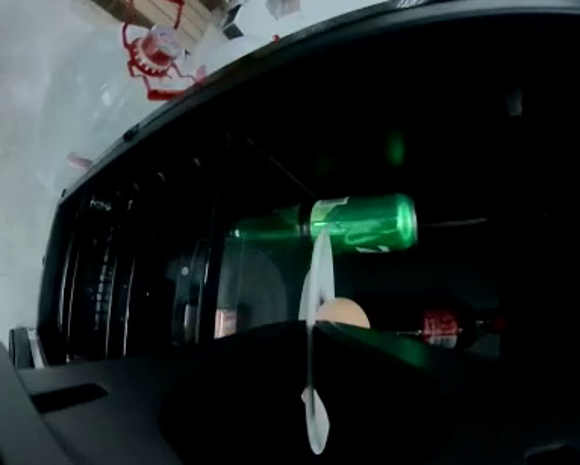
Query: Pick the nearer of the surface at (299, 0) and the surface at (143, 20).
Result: The surface at (143, 20)
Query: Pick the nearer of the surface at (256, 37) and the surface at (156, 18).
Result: The surface at (156, 18)
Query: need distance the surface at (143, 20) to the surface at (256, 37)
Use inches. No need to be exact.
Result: 22 inches
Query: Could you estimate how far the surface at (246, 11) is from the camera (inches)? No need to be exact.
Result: 41 inches
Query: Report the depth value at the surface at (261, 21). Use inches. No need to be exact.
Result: 37 inches
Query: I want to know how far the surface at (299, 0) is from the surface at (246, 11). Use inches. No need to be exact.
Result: 14 inches
